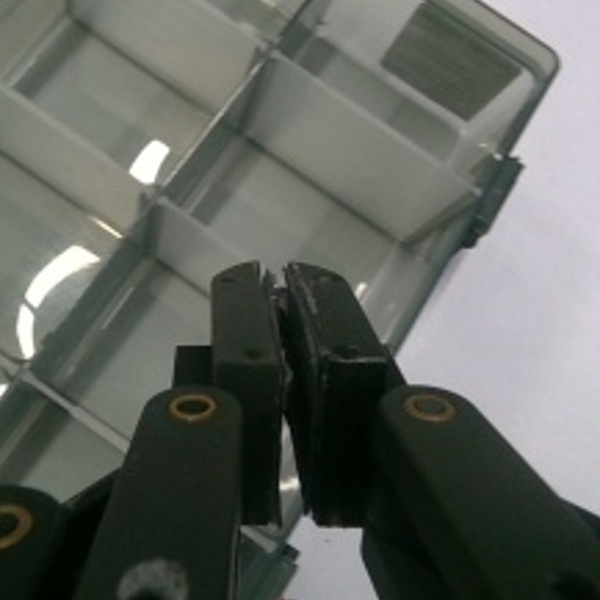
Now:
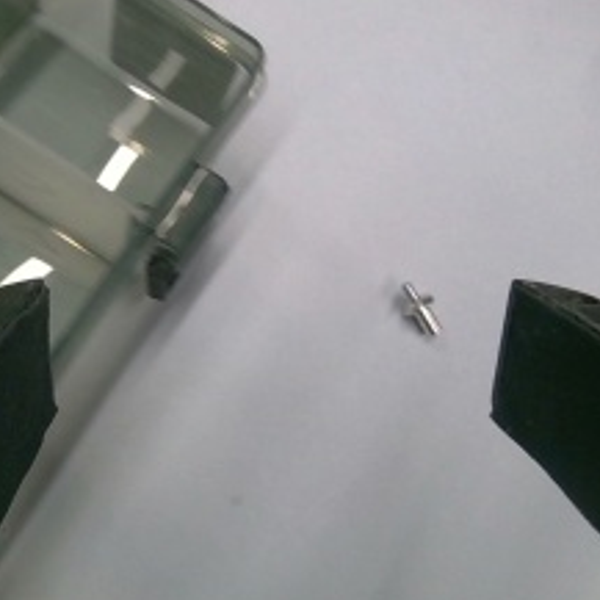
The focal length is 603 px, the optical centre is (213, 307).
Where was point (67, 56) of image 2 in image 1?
[340, 59]
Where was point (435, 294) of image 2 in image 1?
out of view
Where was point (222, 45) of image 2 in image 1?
[514, 53]
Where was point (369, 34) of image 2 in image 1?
[584, 39]
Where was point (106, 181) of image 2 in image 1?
hidden
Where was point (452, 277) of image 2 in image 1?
out of view
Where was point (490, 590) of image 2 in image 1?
out of view
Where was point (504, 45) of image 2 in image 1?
out of view
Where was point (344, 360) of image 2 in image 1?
[578, 324]
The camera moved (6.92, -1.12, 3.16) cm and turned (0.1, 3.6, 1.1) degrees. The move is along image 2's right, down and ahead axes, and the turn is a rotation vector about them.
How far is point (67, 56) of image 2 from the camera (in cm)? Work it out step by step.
Match in image 1: (340, 59)
Lens distortion: small
Without the rotation = (340, 59) rotated by (-0.1, -3.6, -1.1) degrees = (296, 61)
Parallax in x = 296 − 67 = 229 px
Pixels from centre = 296 − 213 = 83 px
Depth = (focal length × move right − pixels from centre × move ahead) ÷ parallax = (603 × 6.92 − 83 × 3.16) ÷ 229 = (4172.76 − 262.28) ÷ 229 = 3910.48 ÷ 229 = 17.1 cm
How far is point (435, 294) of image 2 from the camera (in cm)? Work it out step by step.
Match in image 1: out of view, so can't triangulate
Estimated depth ≈ 17.9 cm
